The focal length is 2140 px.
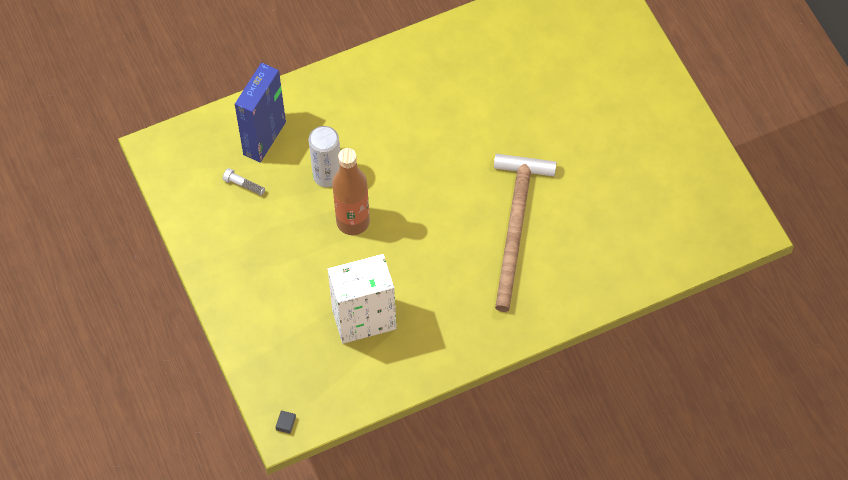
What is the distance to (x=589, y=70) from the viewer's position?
3945mm

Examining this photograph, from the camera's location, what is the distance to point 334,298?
141.67 inches

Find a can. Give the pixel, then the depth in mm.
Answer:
(324, 154), 3728 mm

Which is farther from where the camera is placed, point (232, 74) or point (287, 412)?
point (232, 74)

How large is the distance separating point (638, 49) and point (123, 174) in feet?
4.718

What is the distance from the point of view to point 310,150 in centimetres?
374.6

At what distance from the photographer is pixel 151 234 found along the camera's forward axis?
4.813m

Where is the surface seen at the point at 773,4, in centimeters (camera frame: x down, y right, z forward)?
(-56.0, 83.1, 508.1)

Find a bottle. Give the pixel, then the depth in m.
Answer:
(350,195), 3.665 m

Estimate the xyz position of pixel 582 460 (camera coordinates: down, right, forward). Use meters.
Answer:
(0.469, 0.337, 4.548)

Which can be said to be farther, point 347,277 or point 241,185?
point 241,185

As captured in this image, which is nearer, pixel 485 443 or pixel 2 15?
pixel 485 443

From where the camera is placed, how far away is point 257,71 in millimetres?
3741

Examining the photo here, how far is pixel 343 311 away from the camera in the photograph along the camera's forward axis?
3.583m

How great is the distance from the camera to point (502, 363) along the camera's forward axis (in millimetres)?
3672

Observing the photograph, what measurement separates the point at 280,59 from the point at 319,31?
4.68 inches

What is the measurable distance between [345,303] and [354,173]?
231 mm

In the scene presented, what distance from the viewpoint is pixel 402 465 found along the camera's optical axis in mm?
4548

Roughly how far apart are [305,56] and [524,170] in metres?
1.330
